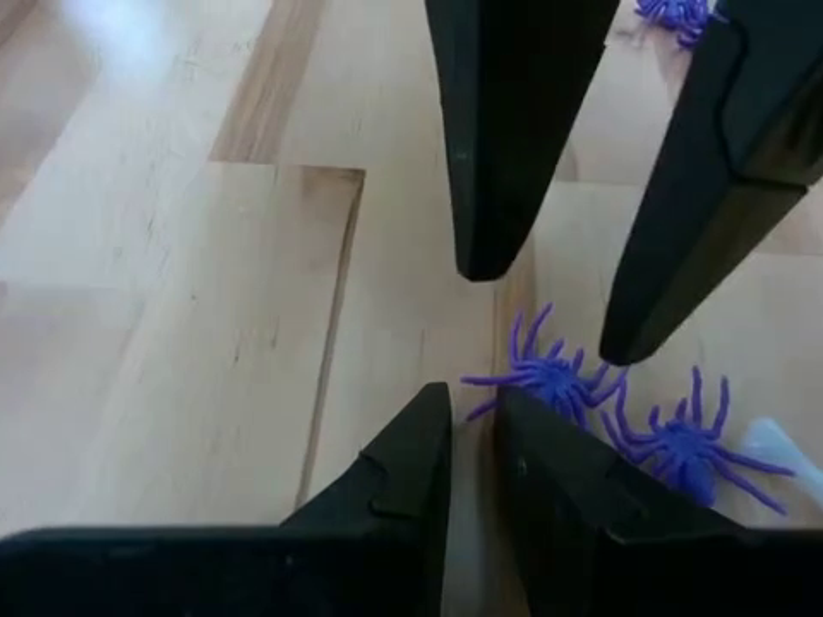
### What forward distance along the gripper's axis separates the fingertips from the small purple spider at 558,377?
approximately 0.006 metres

### Where's the white bone at 813,480 relative to you, gripper frame, all three ways?
right by 0.062 metres, down by 0.008 metres, back by 0.011 metres

### Does the small purple spider at 558,377 lie left or right of the jaws?
right

